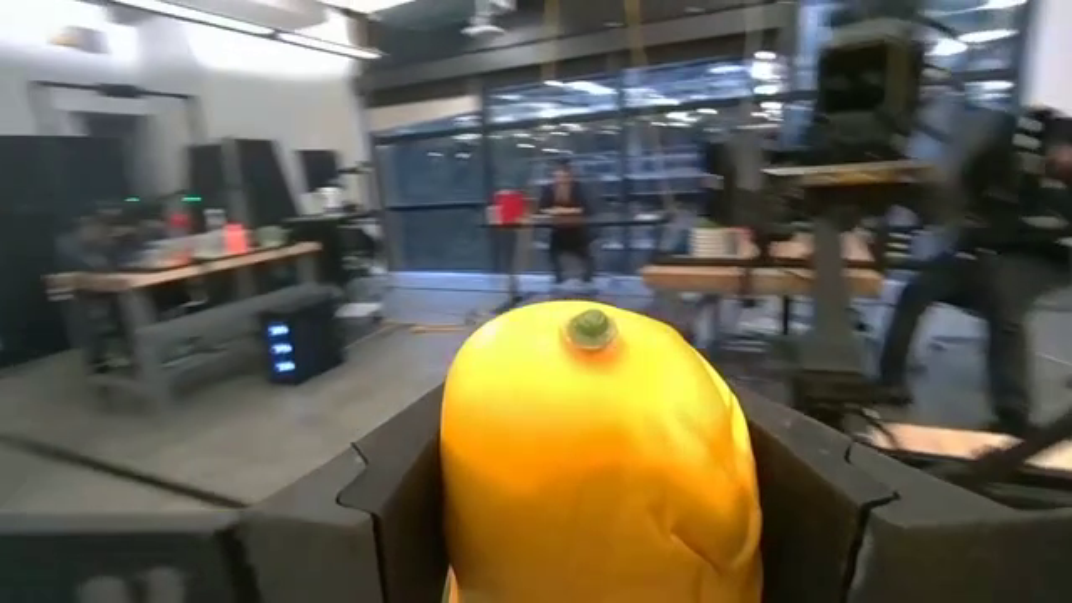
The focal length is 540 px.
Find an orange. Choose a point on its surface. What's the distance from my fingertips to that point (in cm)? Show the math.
Where the fingertips would meet: pixel (589, 401), depth ≈ 11.0 cm
Orange: pixel (597, 449), depth ≈ 6.8 cm
Ahead = object depth - fingertip depth = 6.8 - 11.0 = -4.2 cm
Right of the fingertips ≈ -0.3 cm
Down from the fingertips ≈ -0.1 cm
Total distance = √(ahead² + right² + down²) = √((-4.2)² + (-0.3)² + (-0.1)²) = 4.2 cm
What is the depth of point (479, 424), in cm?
7.4
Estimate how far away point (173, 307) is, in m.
3.14
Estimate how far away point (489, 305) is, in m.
4.86
